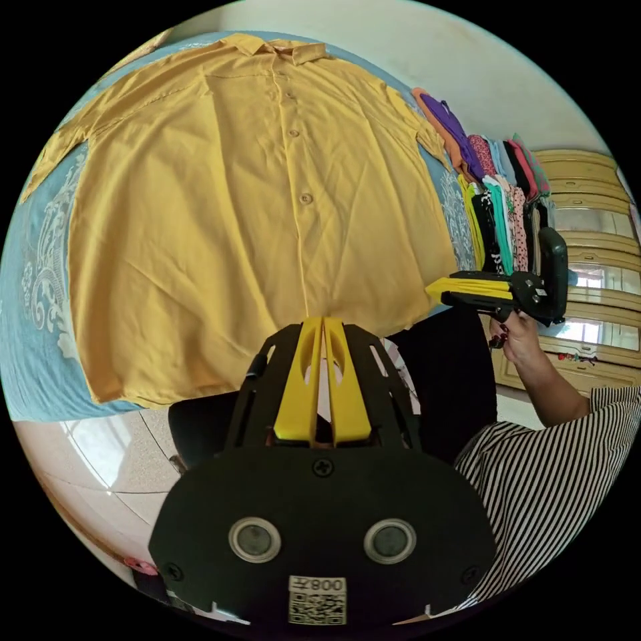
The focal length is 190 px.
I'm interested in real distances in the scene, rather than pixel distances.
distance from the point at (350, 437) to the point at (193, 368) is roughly 142 millimetres
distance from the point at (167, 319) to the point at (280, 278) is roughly 110 millimetres
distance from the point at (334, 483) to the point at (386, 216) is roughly 301 millimetres
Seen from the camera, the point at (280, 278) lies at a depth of 177 millimetres.
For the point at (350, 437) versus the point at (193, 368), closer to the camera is the point at (350, 437).
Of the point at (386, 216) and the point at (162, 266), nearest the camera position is the point at (162, 266).
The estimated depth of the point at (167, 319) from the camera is 126 millimetres.
